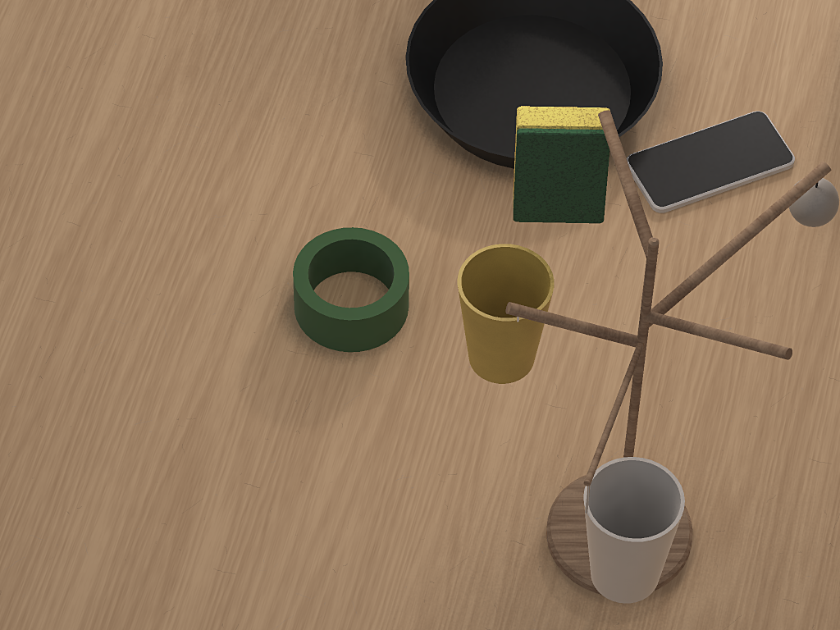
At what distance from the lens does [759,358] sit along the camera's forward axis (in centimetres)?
277.6

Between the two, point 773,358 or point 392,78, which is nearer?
point 773,358

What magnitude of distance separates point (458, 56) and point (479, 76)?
32 mm

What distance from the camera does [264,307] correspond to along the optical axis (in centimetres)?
280.3

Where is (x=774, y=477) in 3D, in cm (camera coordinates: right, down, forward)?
(30.6, 14.0, 270.1)

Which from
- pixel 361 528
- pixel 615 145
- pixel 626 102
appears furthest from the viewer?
pixel 626 102

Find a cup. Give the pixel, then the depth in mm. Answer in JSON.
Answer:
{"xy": [631, 526], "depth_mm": 2453}

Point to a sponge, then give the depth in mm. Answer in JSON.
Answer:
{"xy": [559, 165], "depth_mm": 2417}

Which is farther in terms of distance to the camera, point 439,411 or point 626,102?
point 626,102

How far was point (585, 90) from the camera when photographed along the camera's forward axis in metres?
2.95

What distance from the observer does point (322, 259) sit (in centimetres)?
279.6

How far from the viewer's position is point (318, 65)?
2.97 m

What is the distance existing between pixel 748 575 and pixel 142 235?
25.16 inches

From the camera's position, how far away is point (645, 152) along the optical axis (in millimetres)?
2904

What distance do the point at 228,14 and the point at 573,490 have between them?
63.7cm

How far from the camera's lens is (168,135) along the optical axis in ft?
9.58

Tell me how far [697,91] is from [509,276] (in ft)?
1.80

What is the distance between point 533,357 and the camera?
249.0cm

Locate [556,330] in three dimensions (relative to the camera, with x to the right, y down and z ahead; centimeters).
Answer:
(12.2, 1.4, 279.2)
